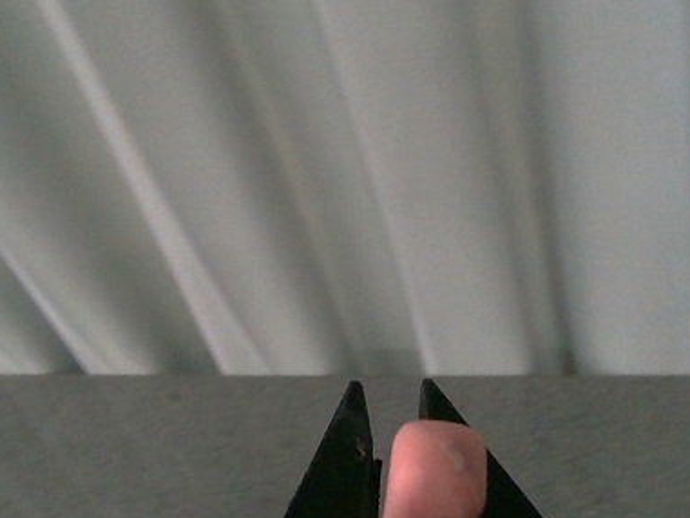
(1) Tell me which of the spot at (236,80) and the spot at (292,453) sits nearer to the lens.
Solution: spot at (236,80)
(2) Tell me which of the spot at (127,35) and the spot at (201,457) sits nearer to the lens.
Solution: spot at (127,35)
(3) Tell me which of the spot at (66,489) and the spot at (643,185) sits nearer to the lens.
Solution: spot at (643,185)
